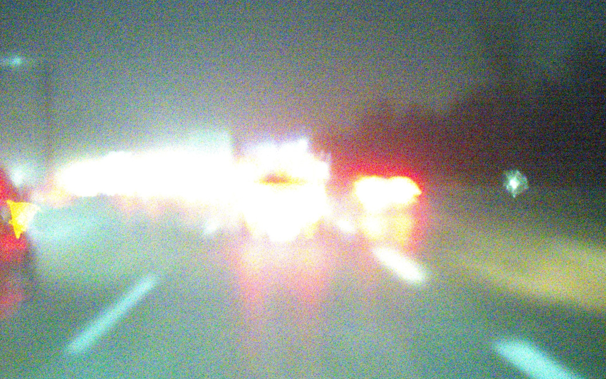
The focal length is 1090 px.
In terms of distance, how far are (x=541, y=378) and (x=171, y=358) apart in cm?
298

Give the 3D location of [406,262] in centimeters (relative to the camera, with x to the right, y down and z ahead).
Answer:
(174, 122, 1839)

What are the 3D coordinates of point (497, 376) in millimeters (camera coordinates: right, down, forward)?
(1482, 1417, 8280)

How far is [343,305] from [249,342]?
2.93 meters

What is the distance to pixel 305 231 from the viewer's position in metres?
21.6

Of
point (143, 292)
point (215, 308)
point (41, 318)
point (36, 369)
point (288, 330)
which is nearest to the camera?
point (36, 369)

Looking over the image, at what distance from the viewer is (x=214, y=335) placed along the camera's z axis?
10.5 metres

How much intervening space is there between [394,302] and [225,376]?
5.25 m

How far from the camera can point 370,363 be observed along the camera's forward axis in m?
8.95

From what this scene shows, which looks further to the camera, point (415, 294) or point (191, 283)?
point (191, 283)

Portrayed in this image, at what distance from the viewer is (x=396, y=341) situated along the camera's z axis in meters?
10.00

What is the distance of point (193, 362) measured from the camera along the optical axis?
29.0 ft

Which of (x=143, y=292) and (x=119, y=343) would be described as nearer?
(x=119, y=343)

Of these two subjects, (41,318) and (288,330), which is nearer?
(288,330)

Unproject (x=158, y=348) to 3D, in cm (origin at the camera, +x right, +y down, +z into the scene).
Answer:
(-128, 139, 957)

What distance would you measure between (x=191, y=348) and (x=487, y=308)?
4.41 m

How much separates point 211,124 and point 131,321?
50079mm

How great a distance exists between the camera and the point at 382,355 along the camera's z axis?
9281 millimetres

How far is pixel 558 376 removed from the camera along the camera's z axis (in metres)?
8.28

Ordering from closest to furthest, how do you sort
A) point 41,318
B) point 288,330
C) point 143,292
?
point 288,330
point 41,318
point 143,292

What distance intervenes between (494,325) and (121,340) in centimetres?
382

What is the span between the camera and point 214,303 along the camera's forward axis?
1263 centimetres

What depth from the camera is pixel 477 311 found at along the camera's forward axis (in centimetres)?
1249
